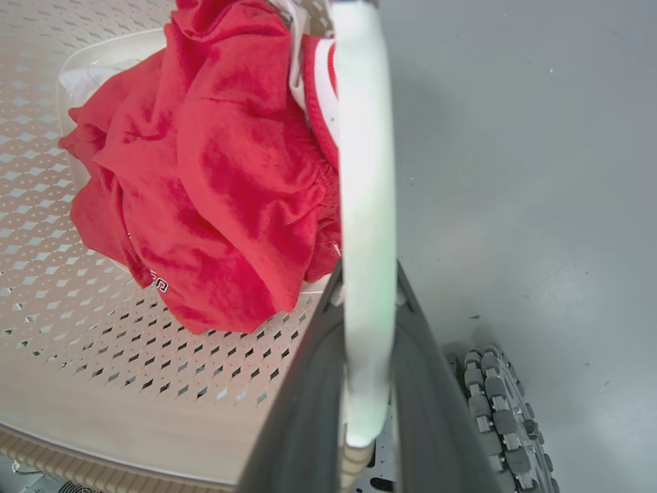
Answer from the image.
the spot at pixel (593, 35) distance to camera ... 20.4 cm
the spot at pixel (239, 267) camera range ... 23.4 cm
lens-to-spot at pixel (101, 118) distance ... 25.8 cm
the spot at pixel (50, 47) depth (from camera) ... 26.8 cm
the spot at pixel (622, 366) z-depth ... 26.1 cm
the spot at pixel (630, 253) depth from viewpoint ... 23.0 cm
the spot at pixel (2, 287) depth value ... 26.1 cm
